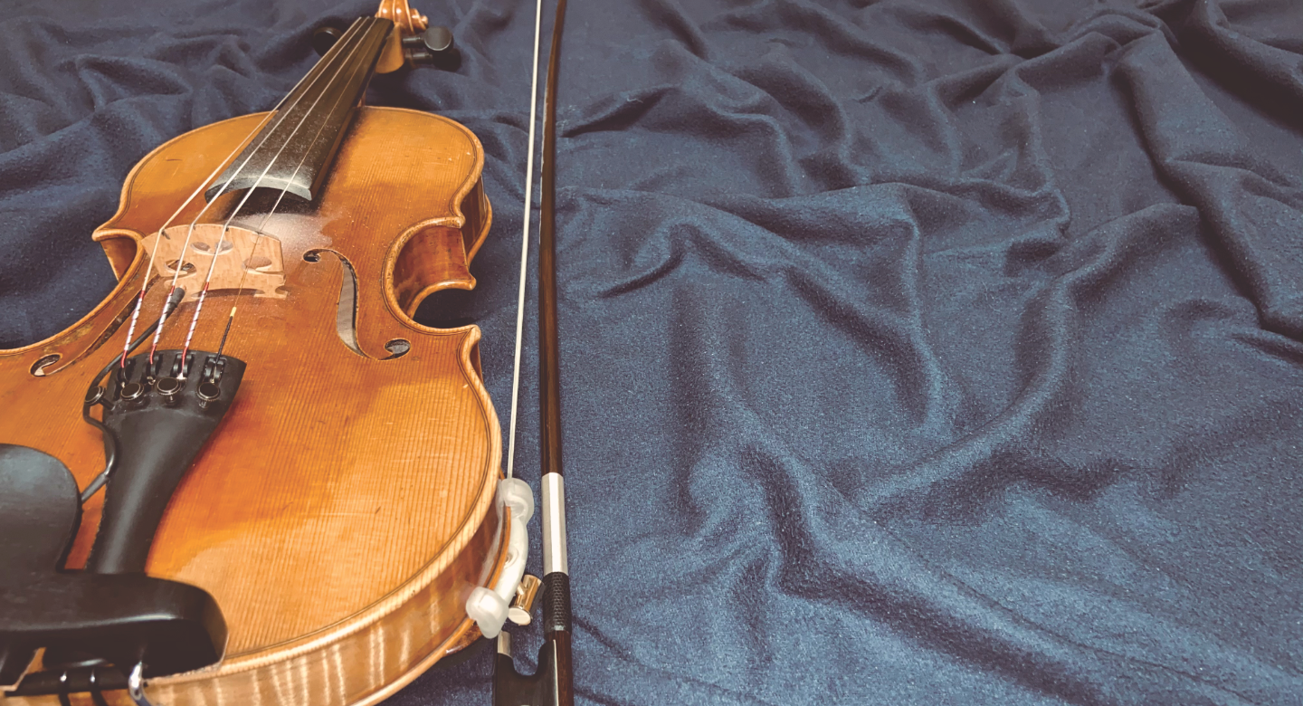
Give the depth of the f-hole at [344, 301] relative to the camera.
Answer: Approx. 31.0cm
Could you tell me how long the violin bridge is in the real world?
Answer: Approx. 4.4cm
